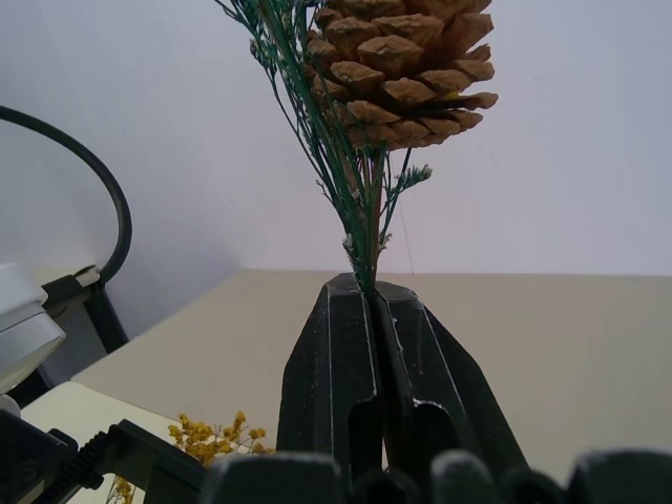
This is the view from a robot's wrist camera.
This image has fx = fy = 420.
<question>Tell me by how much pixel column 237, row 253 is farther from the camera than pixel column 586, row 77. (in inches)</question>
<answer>16.7 inches</answer>
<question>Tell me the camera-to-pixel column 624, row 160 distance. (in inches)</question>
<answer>18.5 inches</answer>
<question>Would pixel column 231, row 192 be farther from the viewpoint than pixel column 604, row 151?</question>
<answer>yes</answer>
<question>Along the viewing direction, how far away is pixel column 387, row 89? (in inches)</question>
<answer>3.3 inches</answer>
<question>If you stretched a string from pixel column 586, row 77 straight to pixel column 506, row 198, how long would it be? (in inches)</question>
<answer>6.5 inches</answer>
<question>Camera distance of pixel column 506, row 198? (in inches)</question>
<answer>21.9 inches</answer>
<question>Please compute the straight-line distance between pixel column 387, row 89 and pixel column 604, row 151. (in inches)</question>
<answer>19.9 inches</answer>
